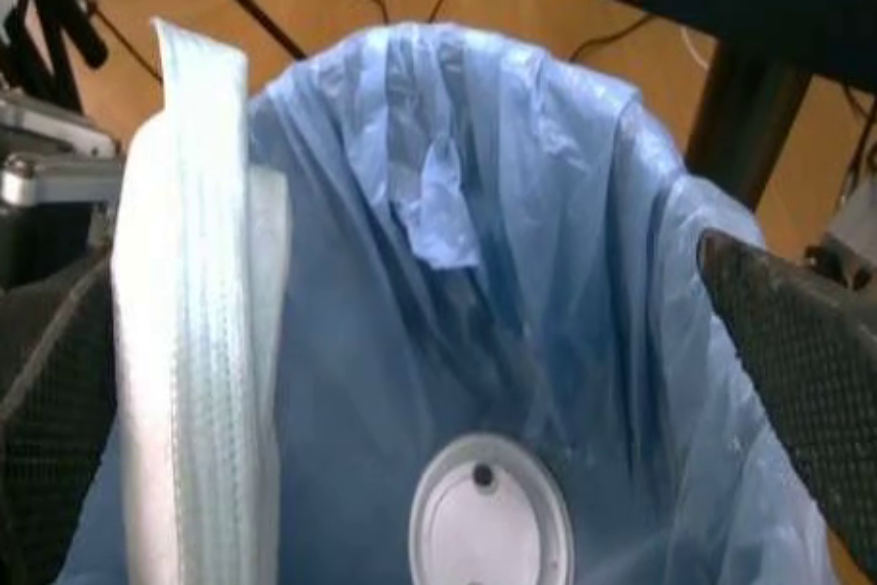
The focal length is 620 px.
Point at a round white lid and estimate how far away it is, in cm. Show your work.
Location: (491, 518)
Endpoints: (410, 540), (572, 540)
Size in the image = 572 − 410 = 162 px
Real size ≈ 8.0 cm
Depth = focal length × real size / size in the image = 620 × 8.0 / 162 = 30.6 cm
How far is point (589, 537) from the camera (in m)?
0.298
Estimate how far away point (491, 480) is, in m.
0.318
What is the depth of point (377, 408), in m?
0.315
